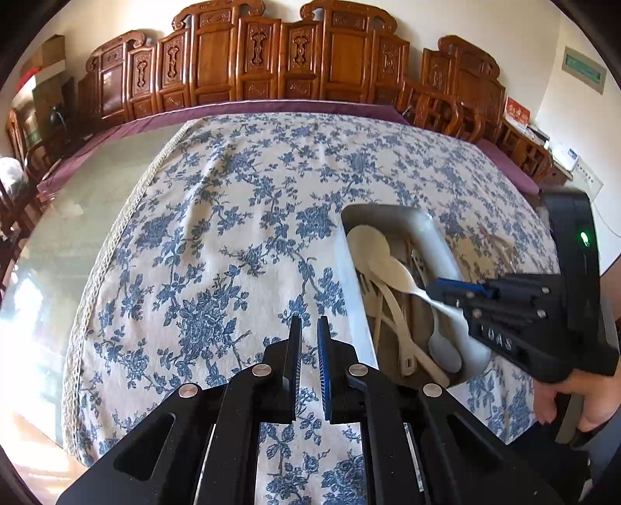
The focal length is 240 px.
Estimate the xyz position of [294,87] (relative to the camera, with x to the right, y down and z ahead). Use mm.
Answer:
(-82, -931, 1004)

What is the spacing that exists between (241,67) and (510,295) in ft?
4.570

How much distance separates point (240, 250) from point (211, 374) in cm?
14.8

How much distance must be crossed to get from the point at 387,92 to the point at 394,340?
1356 mm

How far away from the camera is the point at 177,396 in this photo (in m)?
0.062

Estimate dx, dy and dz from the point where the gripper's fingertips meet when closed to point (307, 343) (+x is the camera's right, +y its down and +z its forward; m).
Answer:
(-0.002, 0.042, 0.091)

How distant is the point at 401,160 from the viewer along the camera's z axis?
1.511 feet

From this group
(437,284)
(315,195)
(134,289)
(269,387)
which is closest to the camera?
(269,387)

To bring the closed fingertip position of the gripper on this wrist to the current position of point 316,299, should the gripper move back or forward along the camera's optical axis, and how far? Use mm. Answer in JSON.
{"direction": "forward", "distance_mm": 119}

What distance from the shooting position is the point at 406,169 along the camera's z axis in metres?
0.437

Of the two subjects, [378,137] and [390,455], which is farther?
[378,137]

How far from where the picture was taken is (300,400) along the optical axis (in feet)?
0.614

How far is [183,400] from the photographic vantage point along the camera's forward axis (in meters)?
0.061

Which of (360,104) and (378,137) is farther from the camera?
(360,104)

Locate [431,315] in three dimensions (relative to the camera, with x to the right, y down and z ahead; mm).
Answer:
(140, 59, 247)

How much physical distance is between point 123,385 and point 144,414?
0.039 meters

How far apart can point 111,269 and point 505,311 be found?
0.423 metres

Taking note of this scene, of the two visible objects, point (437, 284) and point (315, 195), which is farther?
point (315, 195)

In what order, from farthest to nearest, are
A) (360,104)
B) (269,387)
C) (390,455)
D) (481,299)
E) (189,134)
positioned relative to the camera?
(360,104)
(189,134)
(481,299)
(269,387)
(390,455)

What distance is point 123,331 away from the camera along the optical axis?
7.91 inches

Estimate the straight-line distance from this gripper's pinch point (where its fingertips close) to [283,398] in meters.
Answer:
0.062

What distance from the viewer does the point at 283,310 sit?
0.240 meters

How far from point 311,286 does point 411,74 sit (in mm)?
1447

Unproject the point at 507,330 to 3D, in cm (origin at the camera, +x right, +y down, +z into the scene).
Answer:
(11.5, 3.8, 9.9)

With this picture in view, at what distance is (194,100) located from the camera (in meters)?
0.972

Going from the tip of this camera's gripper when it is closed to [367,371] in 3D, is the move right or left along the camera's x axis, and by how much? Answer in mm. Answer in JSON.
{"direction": "right", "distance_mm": 20}

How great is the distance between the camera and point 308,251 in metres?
0.288
